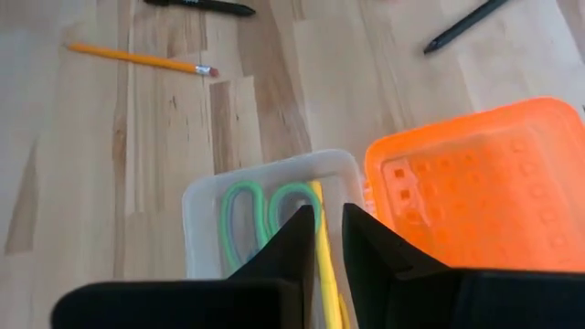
1. Break down the path from the hand to the green-handled scissors into its three gripper-frame parts.
[a] left by 3.3 centimetres, then up by 6.1 centimetres, then forward by 9.1 centimetres
[b] right by 3.3 centimetres, then down by 6.1 centimetres, then forward by 9.1 centimetres
[c] right by 3.3 centimetres, then up by 6.1 centimetres, then forward by 9.1 centimetres
[d] left by 3.3 centimetres, then down by 6.1 centimetres, then forward by 9.1 centimetres
d
2. Break down the path from the hand to the yellow pencil located at <144, 59> into its three gripper-frame parts.
[a] left by 16.8 centimetres, then down by 5.1 centimetres, then forward by 22.3 centimetres
[b] right by 16.8 centimetres, then down by 5.1 centimetres, then forward by 22.3 centimetres
[c] left by 16.8 centimetres, then up by 5.1 centimetres, then forward by 22.3 centimetres
[d] right by 16.8 centimetres, then up by 5.1 centimetres, then forward by 22.3 centimetres
c
3. Break down the path from the hand to the black pen located at <476, 17> into its three gripper-frame parts.
[a] right by 14.0 centimetres, then down by 8.5 centimetres, then forward by 18.0 centimetres
[b] right by 14.0 centimetres, then up by 8.5 centimetres, then forward by 18.0 centimetres
[c] left by 14.0 centimetres, then up by 8.5 centimetres, then forward by 18.0 centimetres
[d] left by 14.0 centimetres, then down by 8.5 centimetres, then forward by 18.0 centimetres
b
